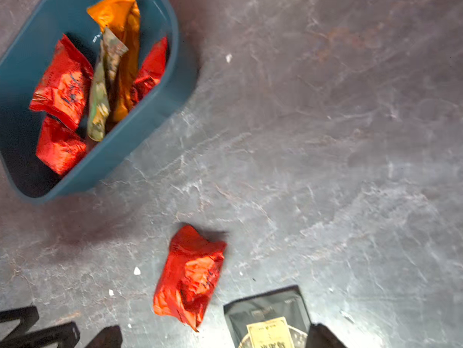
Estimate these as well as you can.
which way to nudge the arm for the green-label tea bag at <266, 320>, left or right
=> right
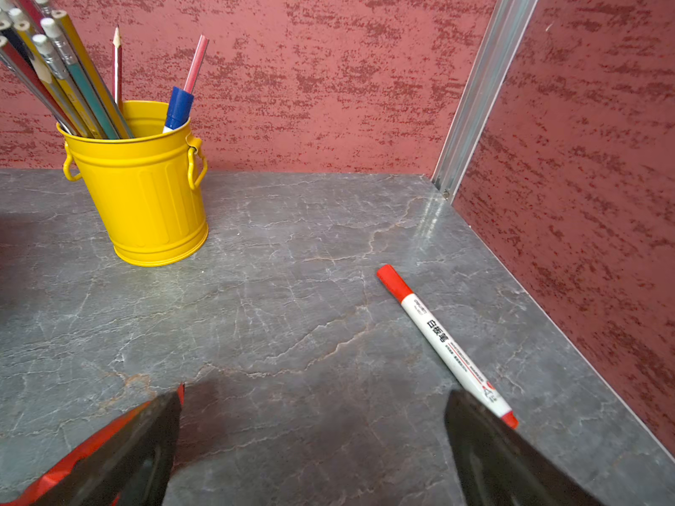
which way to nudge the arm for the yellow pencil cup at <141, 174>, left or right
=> left
